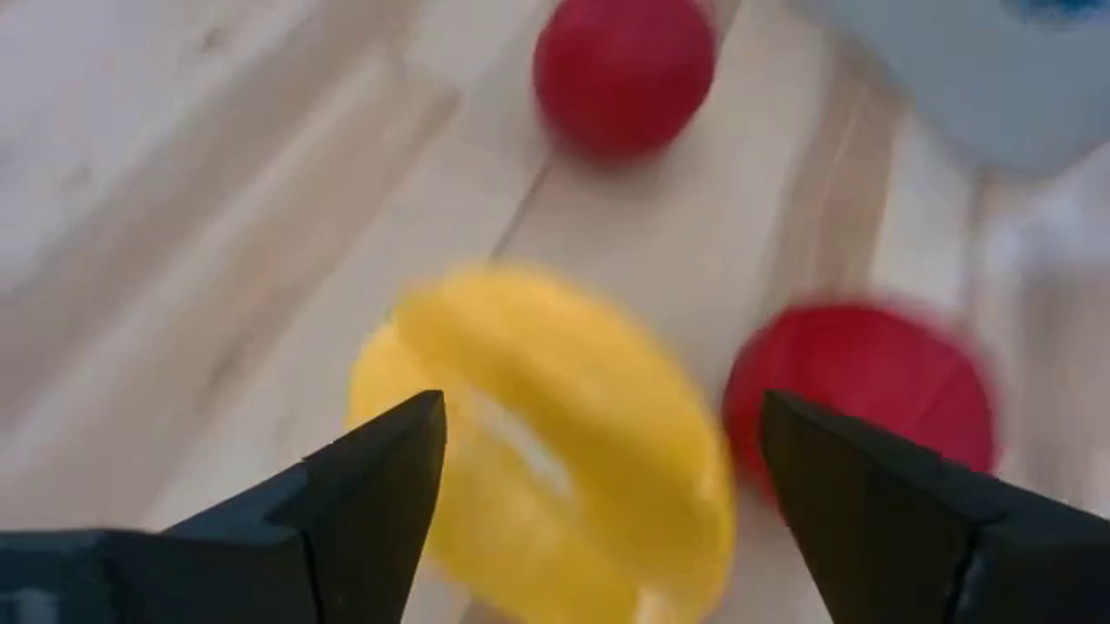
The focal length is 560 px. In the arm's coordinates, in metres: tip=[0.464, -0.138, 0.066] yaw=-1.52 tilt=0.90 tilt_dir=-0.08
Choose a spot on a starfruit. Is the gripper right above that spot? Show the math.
Starfruit: at (555, 432)
Spot straight below the gripper: (594, 440)
Error right in the picture ≈ -0.008 m
Error up in the picture ≈ 0.001 m
Picture right, in the arm's axes = (cos(yaw), sin(yaw)) = (cos(-1.52), sin(-1.52)) = (0.051, -0.999)
Picture up, in the arm's axes = (-sin(yaw), cos(yaw)) = (0.999, 0.051)
Move = error right × picture right + error up × picture up = -0.008 × (0.051, -0.999) + 0.001 × (0.999, 0.051) = (0.001, 0.008) m
Goal = tip + move = (0.464, -0.138) + (0.001, 0.008) = (0.465, -0.130) m
Distance to move = √(0.001² + 0.008²) = 0.008 m
Lined up (within 0.02 m)? 0.008 < 0.02, so yes
